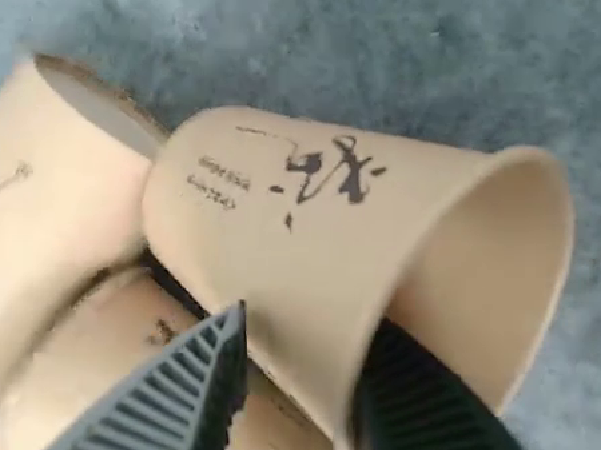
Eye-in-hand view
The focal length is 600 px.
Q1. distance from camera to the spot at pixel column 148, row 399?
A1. 9.7 centimeters

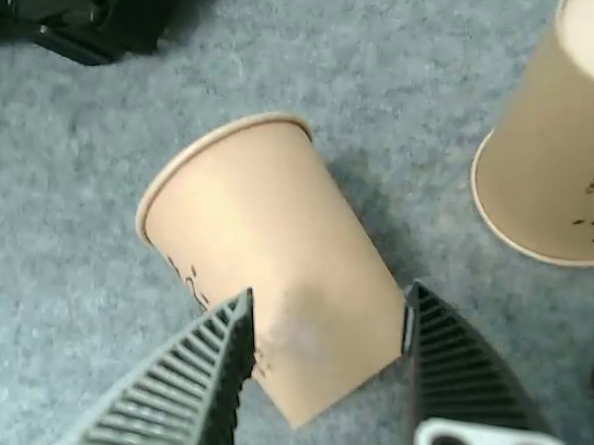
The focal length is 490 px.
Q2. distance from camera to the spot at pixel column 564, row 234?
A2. 18.0 centimeters

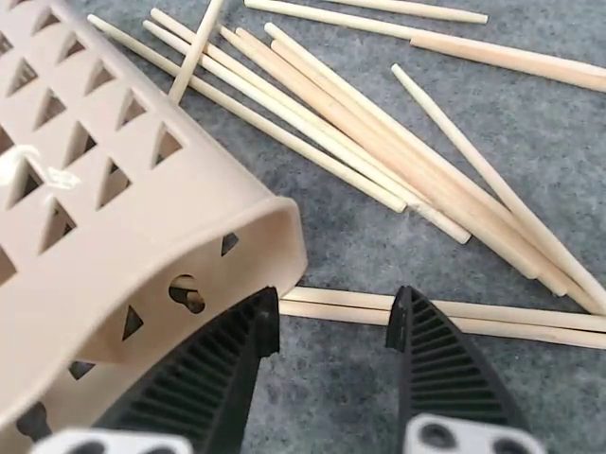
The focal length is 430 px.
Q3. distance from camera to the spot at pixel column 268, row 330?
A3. 11.8 centimeters

